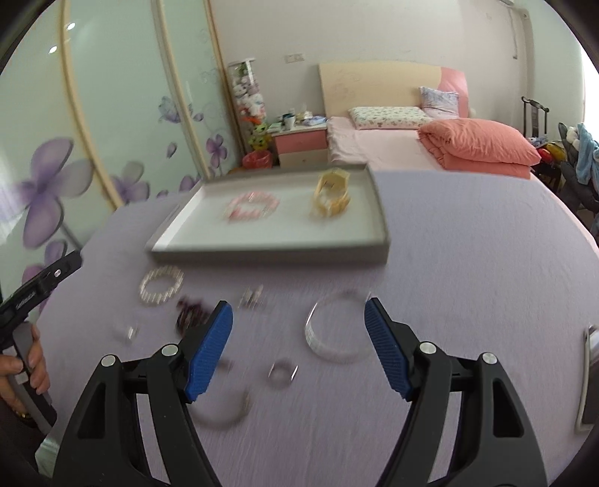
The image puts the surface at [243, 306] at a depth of 23.1 centimeters.
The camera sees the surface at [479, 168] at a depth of 88.6 centimeters.
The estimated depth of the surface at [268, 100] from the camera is 188.6 centimeters.
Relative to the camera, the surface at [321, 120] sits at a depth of 181.5 centimeters.
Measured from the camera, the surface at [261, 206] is 35.9 centimeters away.
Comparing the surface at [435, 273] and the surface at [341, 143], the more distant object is the surface at [341, 143].
